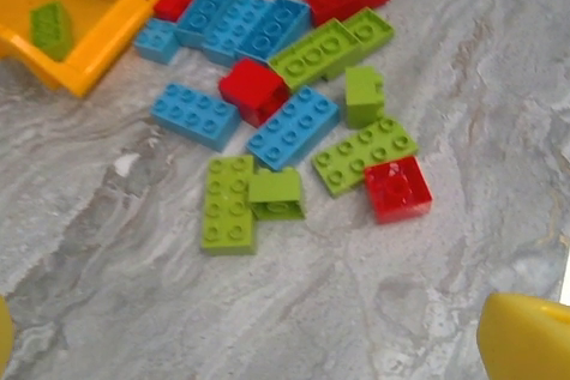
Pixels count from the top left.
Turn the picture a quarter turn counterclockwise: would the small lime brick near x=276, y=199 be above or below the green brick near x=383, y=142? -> below
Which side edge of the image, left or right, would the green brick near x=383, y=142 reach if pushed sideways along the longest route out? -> left
